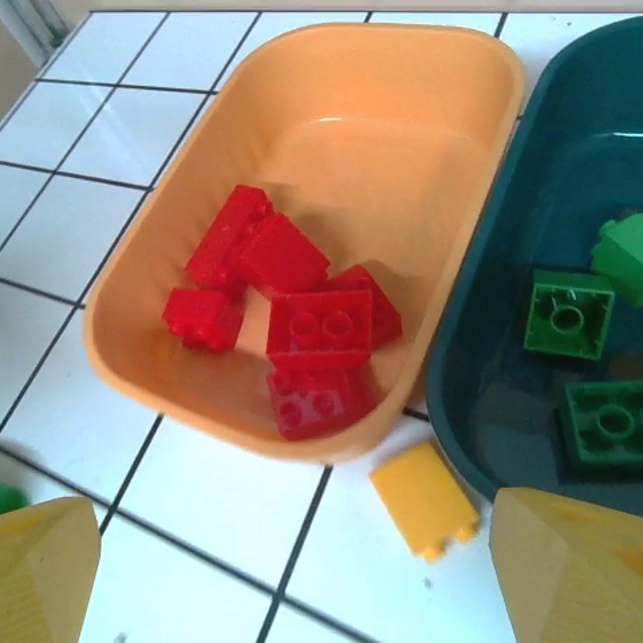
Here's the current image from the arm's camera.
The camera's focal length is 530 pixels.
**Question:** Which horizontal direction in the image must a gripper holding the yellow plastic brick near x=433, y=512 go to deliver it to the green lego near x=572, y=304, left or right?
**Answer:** Right.

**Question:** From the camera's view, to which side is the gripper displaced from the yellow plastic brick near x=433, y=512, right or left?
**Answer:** Left.

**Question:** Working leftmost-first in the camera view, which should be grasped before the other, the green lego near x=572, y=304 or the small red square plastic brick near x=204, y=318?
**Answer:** The small red square plastic brick.

